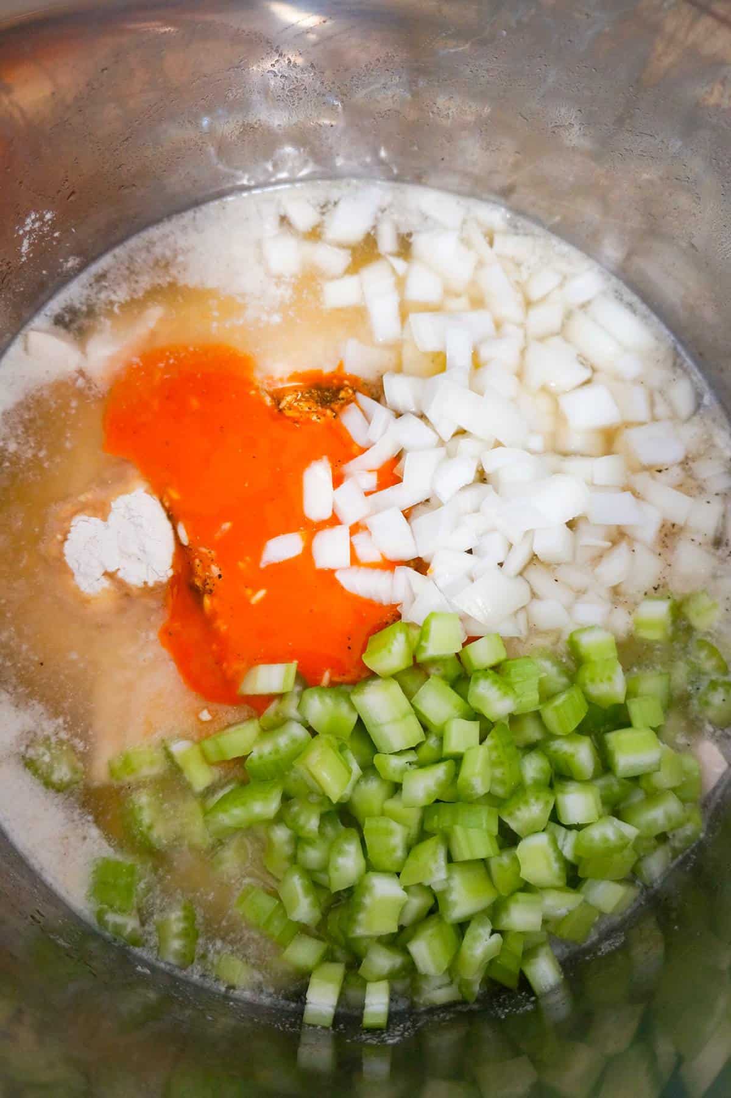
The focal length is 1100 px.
The photo places the diced white onion piece near (x=493, y=596) at a depth of 26.7 centimeters.
The distance separating the diced celery near (x=387, y=715) and the orange sauce pool near (x=236, y=517) is roughly 6.3 centimeters.
The range from the camera to the diced celery near (x=387, y=715) is 24.8 centimeters.
